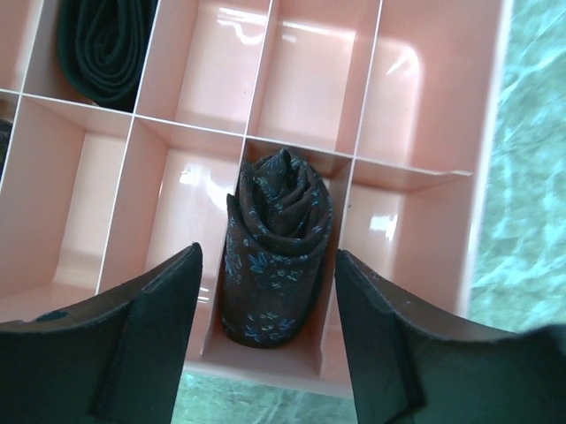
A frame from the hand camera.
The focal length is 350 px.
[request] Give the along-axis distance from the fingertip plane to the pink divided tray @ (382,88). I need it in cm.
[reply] 15.7 cm forward.
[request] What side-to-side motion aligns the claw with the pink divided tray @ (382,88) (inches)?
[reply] 3.1 in right, roughly.
